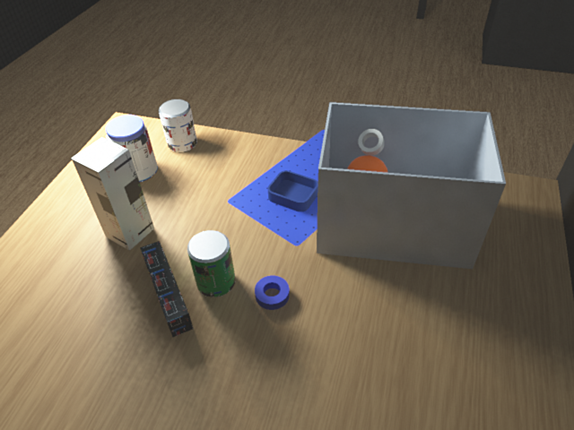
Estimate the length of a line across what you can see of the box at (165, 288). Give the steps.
Actual span ~ 3.7 cm
Edge pixels: (156, 292), (176, 284)
Span in the image = sqrt((176 - 156)**2 + (292 - 284)**2) = 22 px
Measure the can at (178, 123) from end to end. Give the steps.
Actual span ~ 12.7 cm
Edge pixels: (172, 99), (185, 152)
Span in the image = sqrt((185 - 172)**2 + (152 - 99)**2) = 55 px
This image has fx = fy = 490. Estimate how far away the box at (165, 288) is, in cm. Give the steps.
Depth = focal length * actual span / span in the image = 490 * 3.7 / 22 = 82.4 cm
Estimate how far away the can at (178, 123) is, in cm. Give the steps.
Depth = focal length * actual span / span in the image = 490 * 12.7 / 55 = 113.1 cm
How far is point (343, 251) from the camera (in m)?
0.96
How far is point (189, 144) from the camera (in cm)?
120.5
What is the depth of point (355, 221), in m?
0.90
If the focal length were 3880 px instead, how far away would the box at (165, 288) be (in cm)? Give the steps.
Depth = focal length * actual span / span in the image = 3880 * 3.7 / 22 = 652.5 cm
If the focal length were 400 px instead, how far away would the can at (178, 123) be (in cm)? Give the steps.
Depth = focal length * actual span / span in the image = 400 * 12.7 / 55 = 92.4 cm
